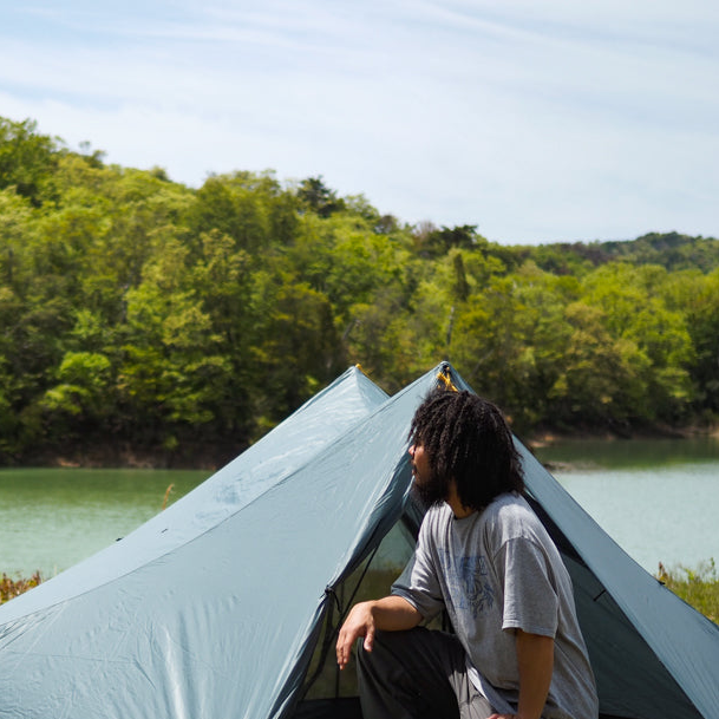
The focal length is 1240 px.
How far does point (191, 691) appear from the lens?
170 inches

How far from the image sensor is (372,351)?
54026mm

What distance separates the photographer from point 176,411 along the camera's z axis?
4832 centimetres

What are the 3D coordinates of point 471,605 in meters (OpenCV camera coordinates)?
(0.36, 0.80, 4.03)

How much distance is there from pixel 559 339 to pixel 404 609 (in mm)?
62173

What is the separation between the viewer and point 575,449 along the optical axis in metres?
62.9

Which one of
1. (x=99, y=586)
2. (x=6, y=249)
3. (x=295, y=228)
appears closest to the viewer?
(x=99, y=586)

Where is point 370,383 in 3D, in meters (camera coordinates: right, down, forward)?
(0.05, 0.12, 6.20)

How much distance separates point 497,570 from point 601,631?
4.95 ft

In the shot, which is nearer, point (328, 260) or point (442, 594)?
point (442, 594)

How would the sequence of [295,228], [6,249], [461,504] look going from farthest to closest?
[295,228], [6,249], [461,504]

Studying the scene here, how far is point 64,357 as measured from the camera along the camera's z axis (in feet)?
153

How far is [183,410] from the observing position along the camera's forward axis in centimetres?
4831

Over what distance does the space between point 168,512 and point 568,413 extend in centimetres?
6465

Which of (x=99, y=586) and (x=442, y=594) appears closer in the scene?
(x=442, y=594)

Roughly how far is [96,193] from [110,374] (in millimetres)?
20948

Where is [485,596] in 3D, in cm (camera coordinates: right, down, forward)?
(41, 77, 402)

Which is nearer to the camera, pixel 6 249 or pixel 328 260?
pixel 6 249

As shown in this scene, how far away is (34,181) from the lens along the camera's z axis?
6757 centimetres

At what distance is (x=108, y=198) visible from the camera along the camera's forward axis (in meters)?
64.1

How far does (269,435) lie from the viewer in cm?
606

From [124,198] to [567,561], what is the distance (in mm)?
61355

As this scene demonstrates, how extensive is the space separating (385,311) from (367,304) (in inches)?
90.7
